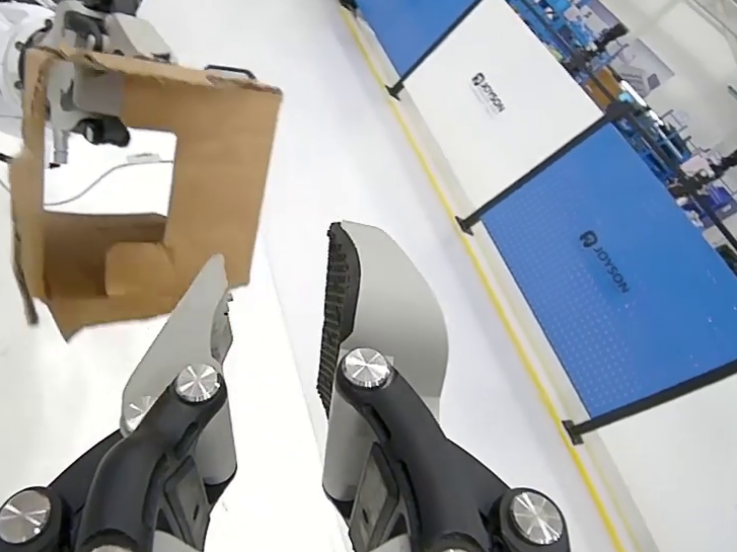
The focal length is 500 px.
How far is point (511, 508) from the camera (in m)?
0.072
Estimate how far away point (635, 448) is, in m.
2.317
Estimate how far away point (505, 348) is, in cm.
244.0
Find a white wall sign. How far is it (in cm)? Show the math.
Location: (495, 98)
Endpoints: (435, 138), (550, 51)
Apparent size = sqrt((550 - 435)^2 + (138 - 51)^2) = 144 px
True size: about 82.4 cm
Distance = focal length * true size / apparent size = 500 * 82.4 / 144 = 286.1 cm
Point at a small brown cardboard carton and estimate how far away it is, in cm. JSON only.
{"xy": [207, 221], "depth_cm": 18.9}
